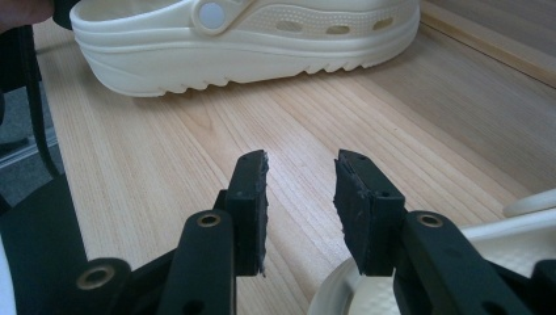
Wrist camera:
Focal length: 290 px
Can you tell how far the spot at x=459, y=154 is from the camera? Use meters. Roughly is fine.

0.18 meters

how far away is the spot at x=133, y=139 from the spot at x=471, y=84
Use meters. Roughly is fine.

0.26 meters

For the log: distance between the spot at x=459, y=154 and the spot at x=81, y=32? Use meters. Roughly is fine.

0.26 meters

